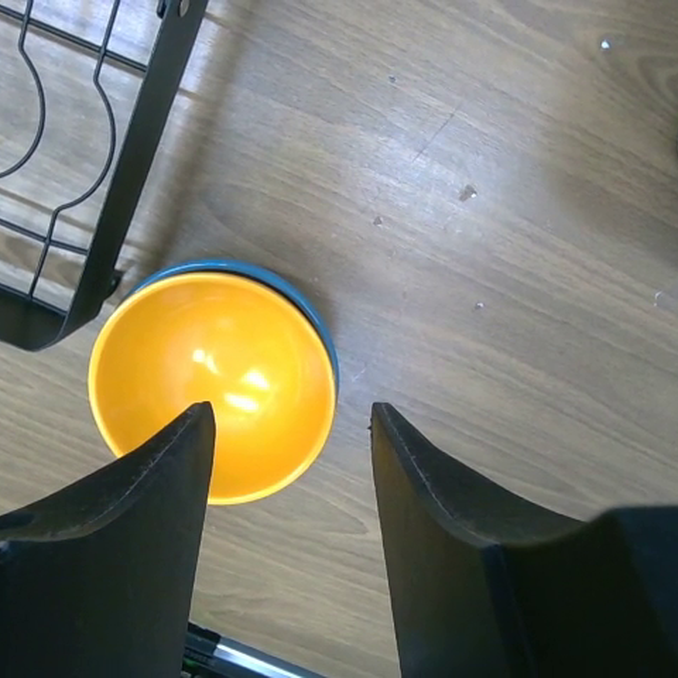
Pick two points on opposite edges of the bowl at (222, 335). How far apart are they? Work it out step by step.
True size ≈ 10.9 cm
Edges: (110, 319), (328, 433)
Size in the image = √((328 − 110)² + (433 − 319)²) = 246 px
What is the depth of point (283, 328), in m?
0.273
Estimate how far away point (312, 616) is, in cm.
36.2
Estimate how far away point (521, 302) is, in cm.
29.8
